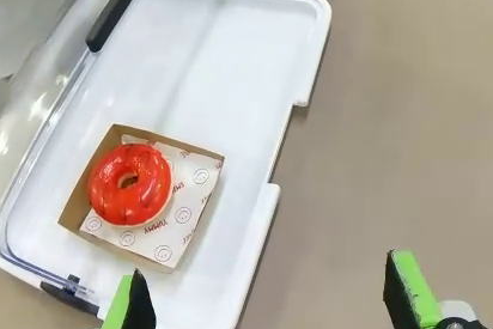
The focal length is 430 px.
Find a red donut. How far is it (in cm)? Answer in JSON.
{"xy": [131, 181], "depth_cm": 42.0}
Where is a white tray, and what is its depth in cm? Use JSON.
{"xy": [224, 68], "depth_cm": 52.4}
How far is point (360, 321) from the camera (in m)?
0.378
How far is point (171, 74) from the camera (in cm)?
52.5
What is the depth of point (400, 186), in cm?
44.8
